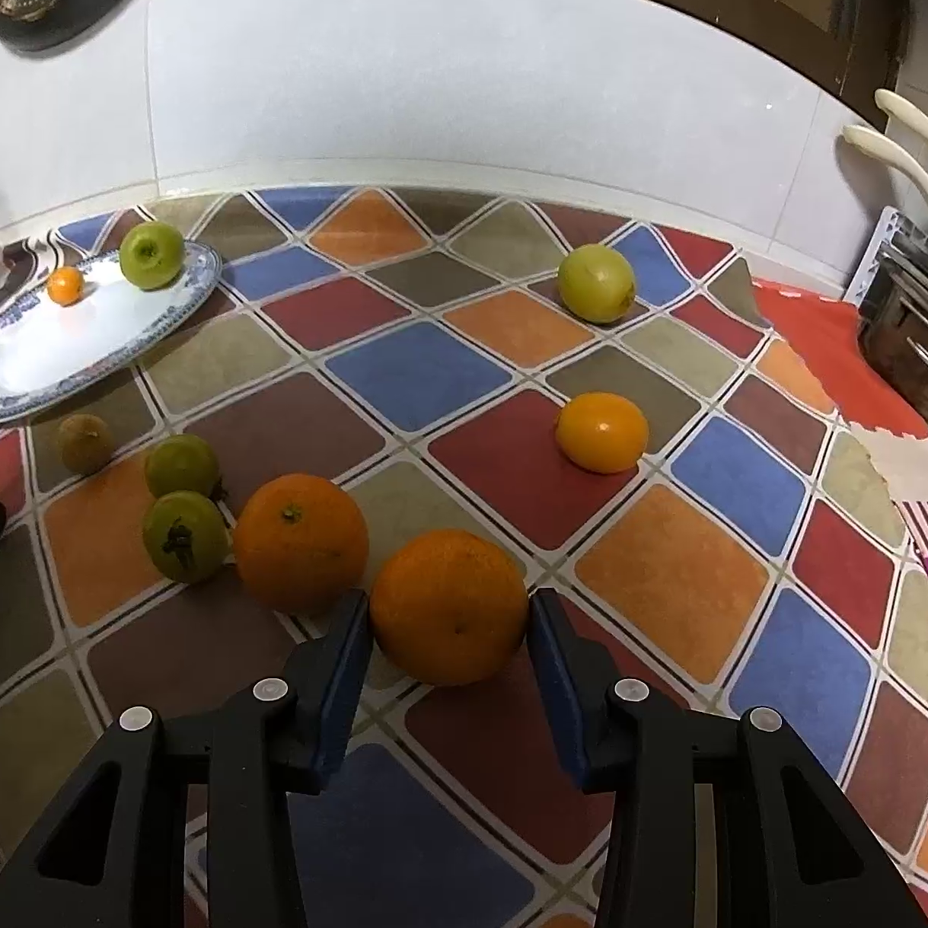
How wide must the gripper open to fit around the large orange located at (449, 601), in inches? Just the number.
1.5
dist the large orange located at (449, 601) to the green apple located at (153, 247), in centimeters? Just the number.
29.8
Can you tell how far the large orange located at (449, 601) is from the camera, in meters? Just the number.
0.102
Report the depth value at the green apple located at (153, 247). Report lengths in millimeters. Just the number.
238
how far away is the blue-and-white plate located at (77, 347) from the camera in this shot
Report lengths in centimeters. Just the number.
21.8
